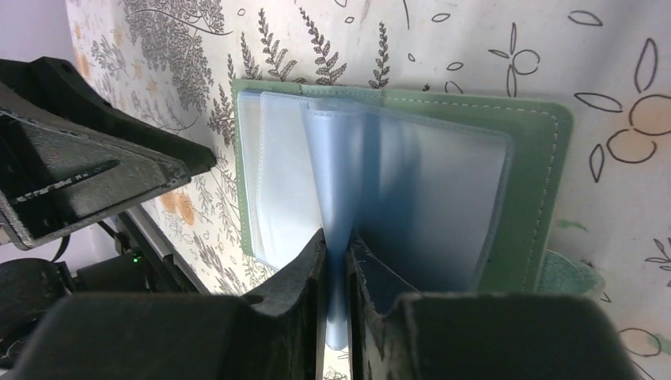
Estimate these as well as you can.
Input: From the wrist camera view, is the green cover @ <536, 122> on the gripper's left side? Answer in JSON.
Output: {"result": false}
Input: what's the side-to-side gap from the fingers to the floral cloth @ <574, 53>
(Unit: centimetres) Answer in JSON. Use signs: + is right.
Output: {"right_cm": 5.9}
